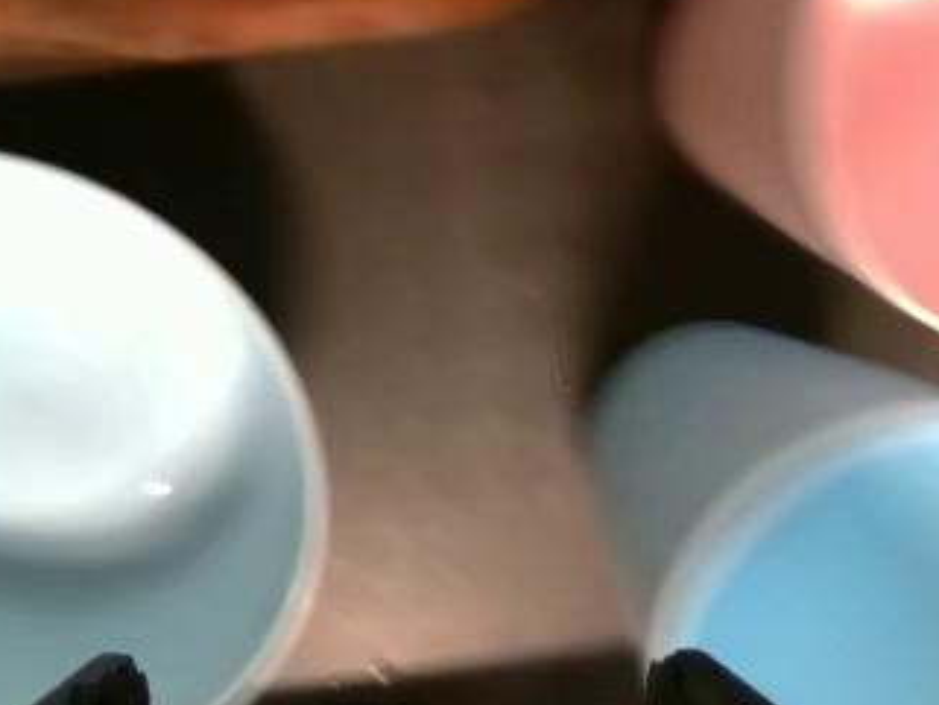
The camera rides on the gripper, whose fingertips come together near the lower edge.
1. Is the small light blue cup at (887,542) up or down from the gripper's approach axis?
down
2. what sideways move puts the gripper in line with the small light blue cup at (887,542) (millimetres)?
91 right
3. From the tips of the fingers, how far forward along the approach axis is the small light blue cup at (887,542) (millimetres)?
69
